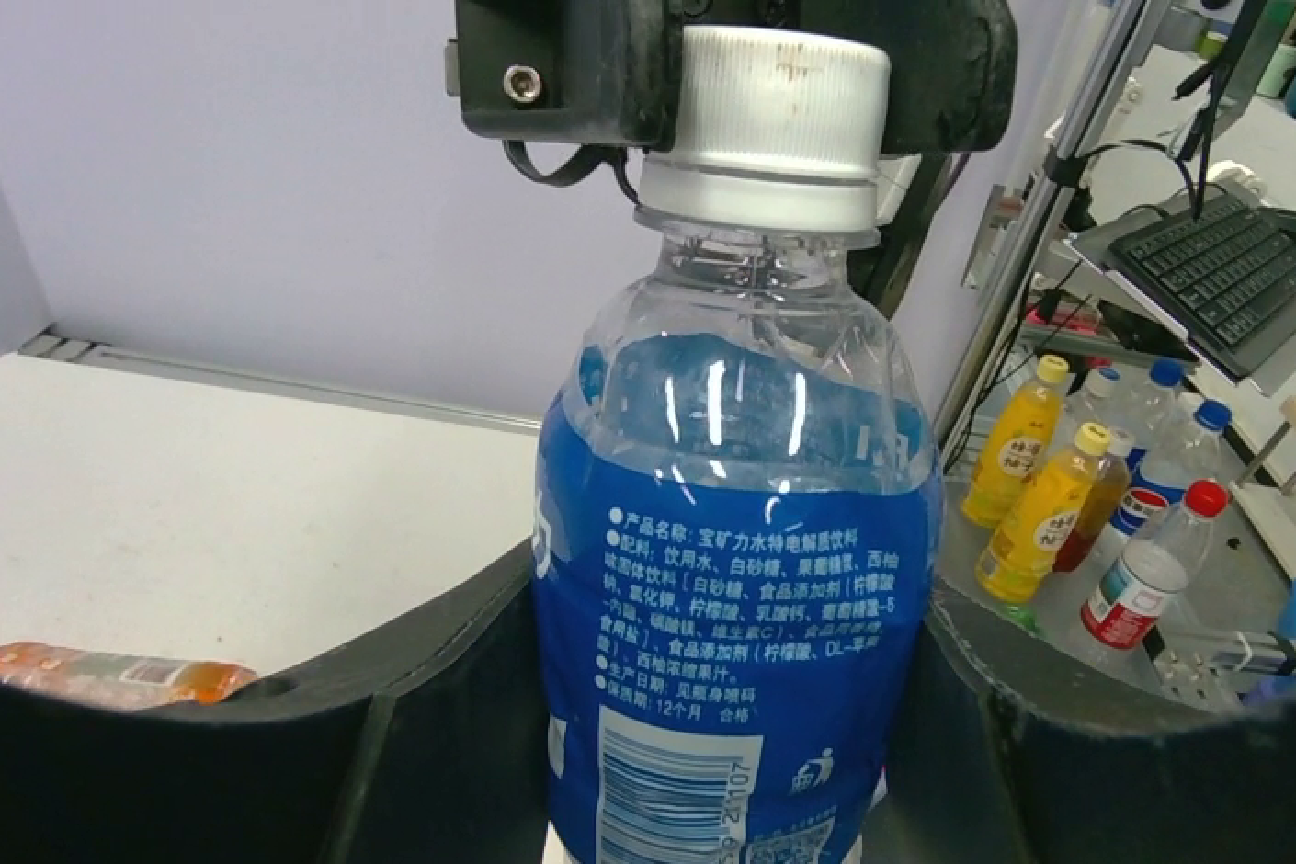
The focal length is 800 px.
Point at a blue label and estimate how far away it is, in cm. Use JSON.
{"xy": [732, 598], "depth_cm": 8.8}
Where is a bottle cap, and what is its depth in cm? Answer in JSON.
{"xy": [1052, 366], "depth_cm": 81.9}
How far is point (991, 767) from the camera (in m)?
0.070
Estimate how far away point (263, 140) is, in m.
0.775
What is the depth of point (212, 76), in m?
0.737
